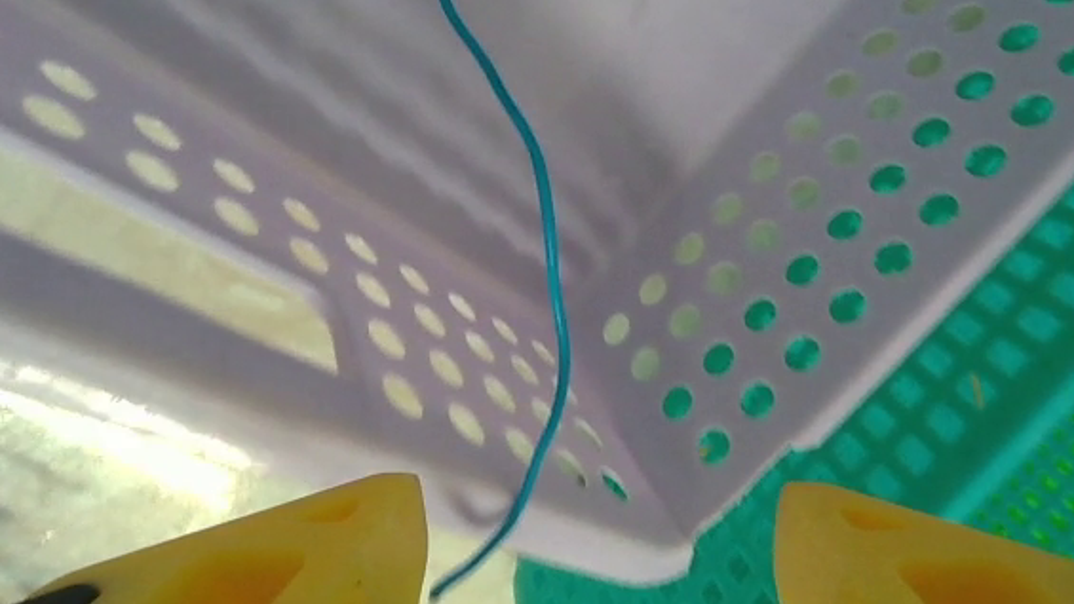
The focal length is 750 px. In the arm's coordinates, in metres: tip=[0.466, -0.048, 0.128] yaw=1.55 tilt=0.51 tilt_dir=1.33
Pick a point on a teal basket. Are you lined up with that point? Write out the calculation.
Teal basket: at (1050, 420)
Going straight down, the gripper lands at: (376, 170)
Gap right in the picture ≈ 0.108 m
Gap up in the picture ≈ -0.036 m
Picture right, in the arm's axes = (cos(yaw), sin(yaw)) = (cos(1.55), sin(1.55)) = (0.021, 1.000)
Picture up, in the arm's axes = (-sin(yaw), cos(yaw)) = (-1.000, 0.021)
Move = gap right × picture right + gap up × picture up = 0.108 × (0.021, 1.000) + (-0.036) × (-1.000, 0.021) = (0.038, 0.107) m
Target = tip + move = (0.466, -0.048) + (0.038, 0.107) = (0.504, 0.059) m
Length of the move = √(0.038² + 0.107²) = 0.114 m
Lined up (within 0.02 m)? 0.114 ≥ 0.02, so no
